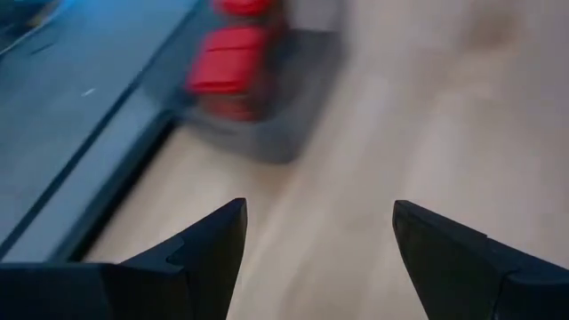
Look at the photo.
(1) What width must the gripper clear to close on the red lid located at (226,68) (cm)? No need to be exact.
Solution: 5
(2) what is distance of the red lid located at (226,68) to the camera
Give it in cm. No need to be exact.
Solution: 22
